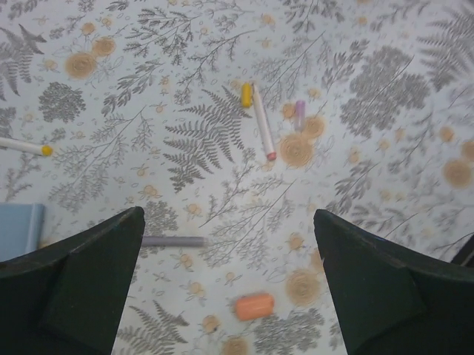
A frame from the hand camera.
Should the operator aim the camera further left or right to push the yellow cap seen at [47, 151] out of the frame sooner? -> right
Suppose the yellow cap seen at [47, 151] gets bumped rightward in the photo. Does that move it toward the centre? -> yes
